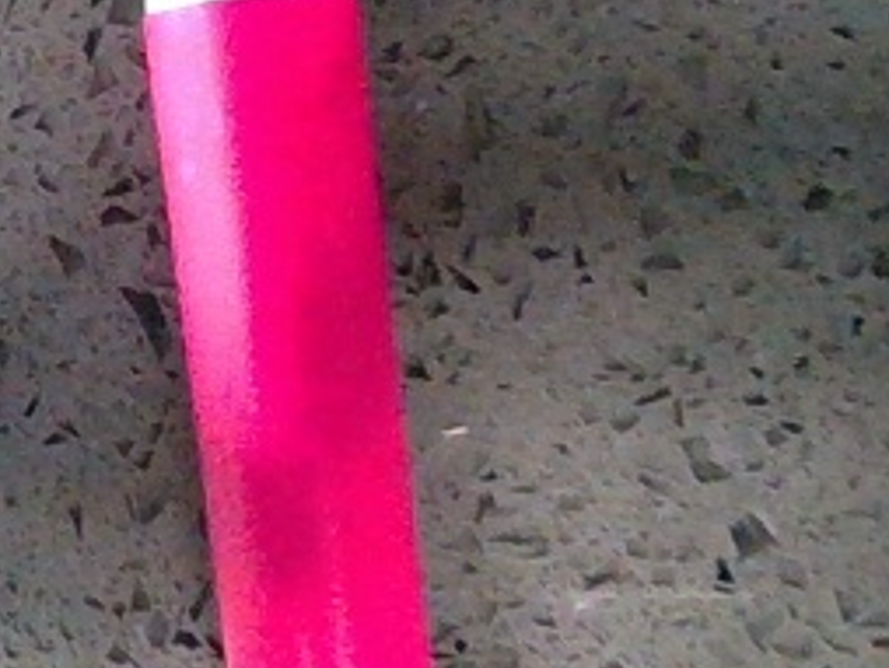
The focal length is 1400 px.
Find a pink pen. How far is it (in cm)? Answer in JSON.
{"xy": [257, 71], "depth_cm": 9.4}
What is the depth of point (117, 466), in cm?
10.8
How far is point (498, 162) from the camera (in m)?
0.11
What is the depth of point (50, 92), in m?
0.11
